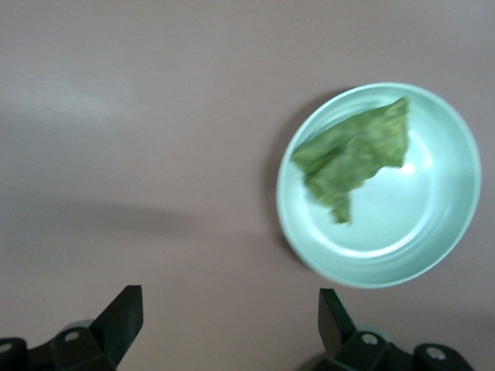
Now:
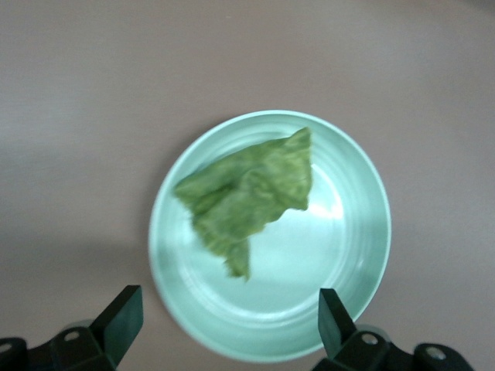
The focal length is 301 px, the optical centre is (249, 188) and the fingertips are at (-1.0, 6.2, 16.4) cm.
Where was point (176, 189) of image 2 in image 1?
[294, 156]
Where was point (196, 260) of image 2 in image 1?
[308, 210]
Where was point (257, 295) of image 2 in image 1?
[357, 238]
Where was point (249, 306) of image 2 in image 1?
[350, 246]
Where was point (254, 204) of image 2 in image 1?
[355, 164]
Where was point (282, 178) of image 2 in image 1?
[382, 143]
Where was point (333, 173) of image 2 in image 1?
[425, 134]
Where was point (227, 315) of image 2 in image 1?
[332, 253]
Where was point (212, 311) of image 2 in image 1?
[322, 249]
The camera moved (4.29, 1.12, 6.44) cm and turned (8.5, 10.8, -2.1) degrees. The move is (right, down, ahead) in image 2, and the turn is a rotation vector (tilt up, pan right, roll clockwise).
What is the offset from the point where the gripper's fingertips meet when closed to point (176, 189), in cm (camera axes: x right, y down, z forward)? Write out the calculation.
In image 1: (294, 156)
Lens distortion: small
Without the rotation = (294, 156) rotated by (-8.5, -10.8, 2.1) degrees = (237, 202)
Parallax in x = 237 - 176 = 61 px
Pixels from centre = 237 - 249 = -12 px
Depth = (focal length * move right - pixels from centre * move ahead) / parallax = (301 * 4.29 - (-12) * 6.44) / 61 = (1291.29 - (-77.28)) / 61 = 1368.57 / 61 = 22.4 cm
Right of the camera = (x - centre x) * depth / focal length = (176 - 249) * 22.4 / 301 = -5.4 cm
Down from the camera = (y - centre y) * depth / focal length = (189 - 188) * 22.4 / 301 = 0.1 cm
Offset = (right, down, depth) - fingertips = (-5.4, 0.1, 22.4) - (-1.0, 6.2, 16.4) = (-4.4, -6.1, 6.0) cm
If I closed now, would that point be between the fingertips? no
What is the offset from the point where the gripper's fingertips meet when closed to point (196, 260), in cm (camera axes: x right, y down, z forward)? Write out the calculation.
In image 1: (308, 210)
Lens distortion: small
Without the rotation = (308, 210) rotated by (-8.5, -10.8, 2.1) degrees = (249, 256)
Parallax in x = 249 - 196 = 53 px
Pixels from centre = 249 - 249 = 0 px
Depth = (focal length * move right - pixels from centre * move ahead) / parallax = (301 * 4.29 - 0 * 6.44) / 53 = (1291.29 - 0) / 53 = 1291.29 / 53 = 24.4 cm
Right of the camera = (x - centre x) * depth / focal length = (196 - 249) * 24.4 / 301 = -4.3 cm
Down from the camera = (y - centre y) * depth / focal length = (260 - 188) * 24.4 / 301 = 5.8 cm
Offset = (right, down, depth) - fingertips = (-4.3, 5.8, 24.4) - (-1.0, 6.2, 16.4) = (-3.3, -0.4, 8.0) cm
If I closed now, would that point be between the fingertips? no
